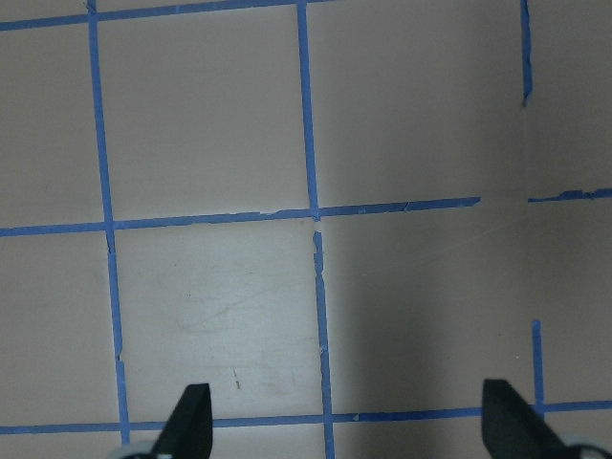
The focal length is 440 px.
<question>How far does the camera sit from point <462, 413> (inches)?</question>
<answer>20.0 in</answer>
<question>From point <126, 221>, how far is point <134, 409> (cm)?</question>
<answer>22.3 cm</answer>
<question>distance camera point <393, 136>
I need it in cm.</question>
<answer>49.8 cm</answer>
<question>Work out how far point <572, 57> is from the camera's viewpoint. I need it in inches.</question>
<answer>19.1 in</answer>
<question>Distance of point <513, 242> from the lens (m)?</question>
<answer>0.497 m</answer>
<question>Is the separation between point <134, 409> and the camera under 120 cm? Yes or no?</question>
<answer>yes</answer>
